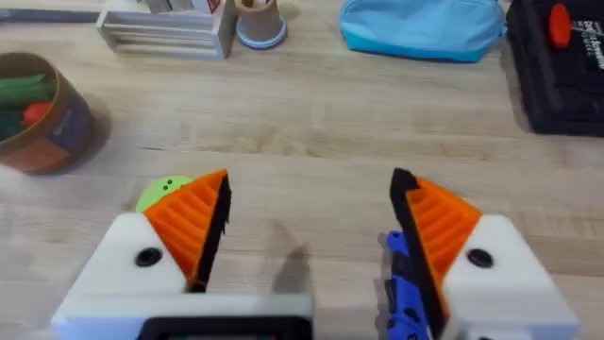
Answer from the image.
At what distance from the camera does pixel x=54, y=181 appear? Answer in a sentence.
Answer:
In camera coordinates, pixel x=54, y=181 has a depth of 0.459 m.
Please verify whether the lens is less than 0.2 m from pixel x=1, y=246. (Y/N)
Answer:
N
What's the z-distance of pixel x=142, y=56 from the camera? Answer in a sentence.
Answer:
From the look of it, pixel x=142, y=56 is 0.548 m from the camera.
Give the depth of pixel x=541, y=216 relative to the camera. Answer in a sentence.
Answer:
Pixel x=541, y=216 sits 0.437 m from the camera.
Could you tell me how far apart pixel x=54, y=181 and pixel x=324, y=110 really are? Answer in a sentence.
Answer:
Taking depth into account, pixel x=54, y=181 and pixel x=324, y=110 are 0.379 m apart.
Depth reading at pixel x=39, y=122? Answer in a sentence.
Answer:
From the look of it, pixel x=39, y=122 is 0.384 m from the camera.
I'd like to know the distance between pixel x=142, y=56 and pixel x=545, y=202. Answer in a sentence.
Answer:
The Euclidean distance from pixel x=142, y=56 to pixel x=545, y=202 measures 0.619 m.
How far off is pixel x=545, y=202 from whoever took this picture? Answer in a sentence.
Answer:
In camera coordinates, pixel x=545, y=202 has a depth of 0.445 m.
